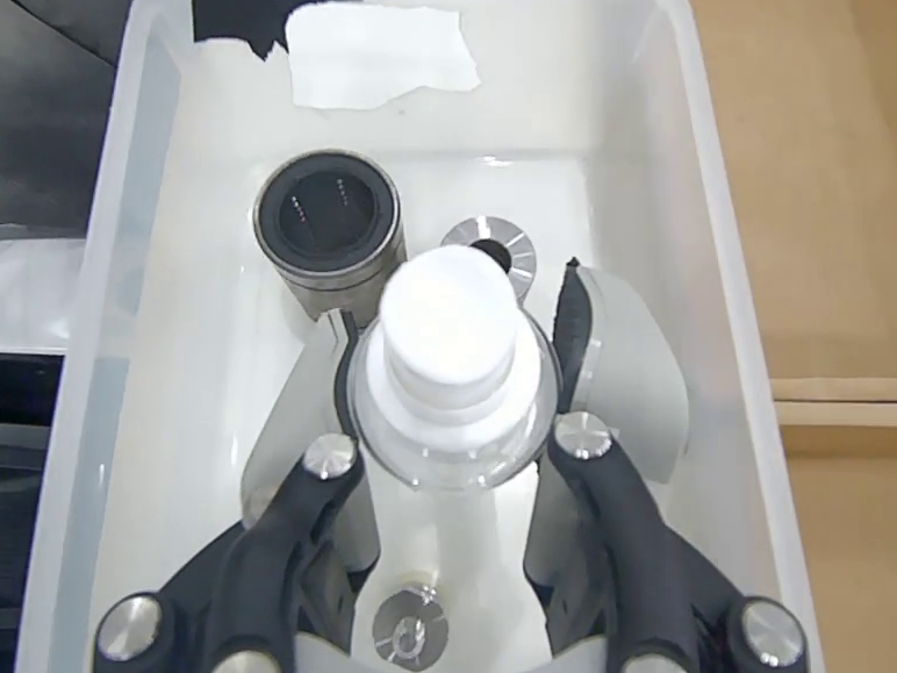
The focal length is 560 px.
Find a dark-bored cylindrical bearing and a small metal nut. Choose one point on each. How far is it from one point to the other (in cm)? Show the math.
Dark-bored cylindrical bearing: pixel (325, 222), depth ≈ 22.8 cm
Small metal nut: pixel (411, 634), depth ≈ 21.5 cm
Offset across the image ≈ 16.7 cm
Depth offset = 22.8 − 21.5 = 1.3 cm
Total distance = √(offset across the image² + depth offset²) = √(16.7² + 1.3²) = 16.8 cm
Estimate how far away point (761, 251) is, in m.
0.28
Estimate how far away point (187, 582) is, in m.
0.08
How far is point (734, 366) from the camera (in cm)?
15.9
